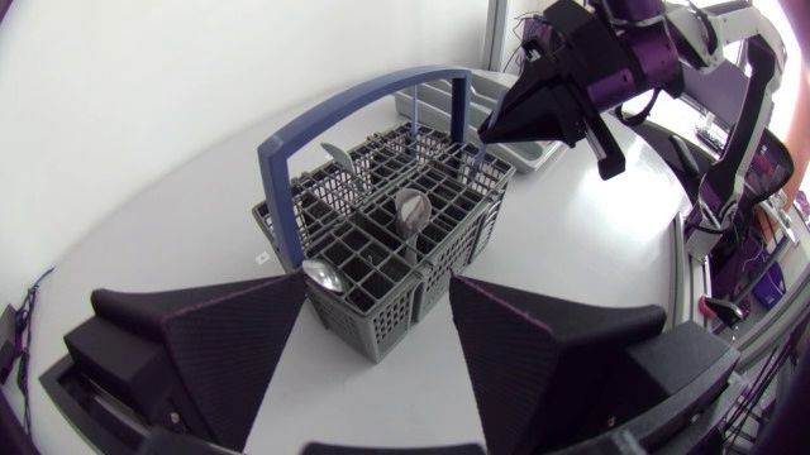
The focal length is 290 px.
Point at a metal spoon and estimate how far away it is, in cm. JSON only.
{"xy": [322, 272], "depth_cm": 15.8}
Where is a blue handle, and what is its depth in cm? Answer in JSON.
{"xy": [317, 120], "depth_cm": 15.0}
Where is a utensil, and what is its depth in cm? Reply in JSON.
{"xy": [411, 201], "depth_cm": 20.0}
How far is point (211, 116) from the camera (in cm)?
52.8
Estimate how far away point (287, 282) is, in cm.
9.1
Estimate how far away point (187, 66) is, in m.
0.425
